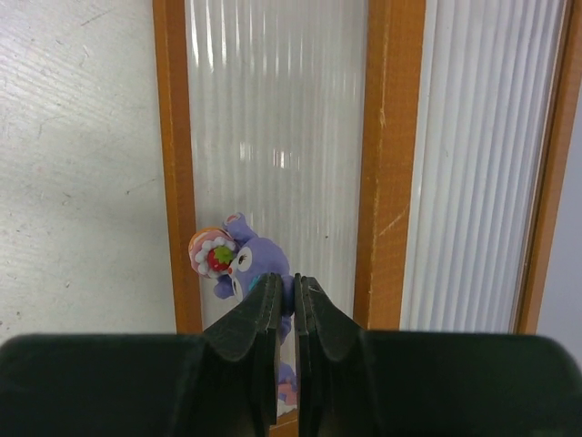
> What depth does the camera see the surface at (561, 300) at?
0.403 meters
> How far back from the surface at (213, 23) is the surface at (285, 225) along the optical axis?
0.060 meters
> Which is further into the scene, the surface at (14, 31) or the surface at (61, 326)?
the surface at (61, 326)
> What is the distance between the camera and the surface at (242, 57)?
0.247 meters
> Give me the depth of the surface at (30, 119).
0.197 meters
